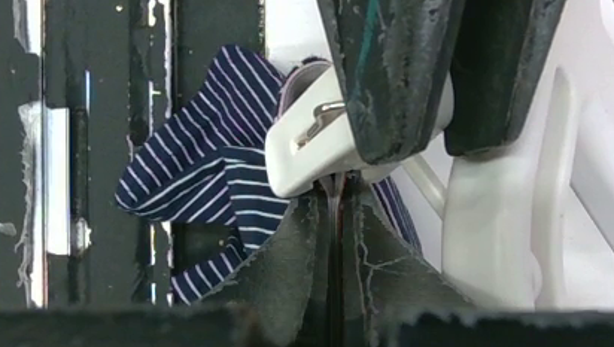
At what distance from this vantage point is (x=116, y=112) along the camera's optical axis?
315 mm

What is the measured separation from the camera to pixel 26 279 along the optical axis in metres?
0.31

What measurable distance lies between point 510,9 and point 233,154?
24.0cm

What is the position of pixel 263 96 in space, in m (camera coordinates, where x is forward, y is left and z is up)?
(0.310, 0.021, 0.038)

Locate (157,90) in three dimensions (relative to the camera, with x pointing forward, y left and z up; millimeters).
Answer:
(316, 72, 41)

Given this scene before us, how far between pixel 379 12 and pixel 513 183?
0.117 feet

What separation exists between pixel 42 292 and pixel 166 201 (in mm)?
71

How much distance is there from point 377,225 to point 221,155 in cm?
20.5

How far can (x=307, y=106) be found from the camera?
0.12 metres

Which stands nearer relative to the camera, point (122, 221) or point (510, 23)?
point (510, 23)

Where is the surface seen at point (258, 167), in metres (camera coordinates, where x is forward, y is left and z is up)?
(0.303, 0.022, 0.003)

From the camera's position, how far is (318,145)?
0.12 m

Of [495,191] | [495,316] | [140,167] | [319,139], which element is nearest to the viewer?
[495,316]

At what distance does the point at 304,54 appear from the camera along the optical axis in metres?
0.32

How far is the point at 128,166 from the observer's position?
0.31 meters

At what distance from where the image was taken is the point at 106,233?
0.32 metres

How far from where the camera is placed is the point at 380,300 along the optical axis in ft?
0.26

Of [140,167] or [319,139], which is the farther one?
[140,167]

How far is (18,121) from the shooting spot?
31.0cm

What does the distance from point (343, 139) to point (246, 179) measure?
189mm

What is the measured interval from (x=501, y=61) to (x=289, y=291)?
39mm

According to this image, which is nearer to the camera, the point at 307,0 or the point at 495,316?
the point at 495,316

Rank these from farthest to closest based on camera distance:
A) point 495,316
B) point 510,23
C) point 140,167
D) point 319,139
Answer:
point 140,167 → point 319,139 → point 510,23 → point 495,316
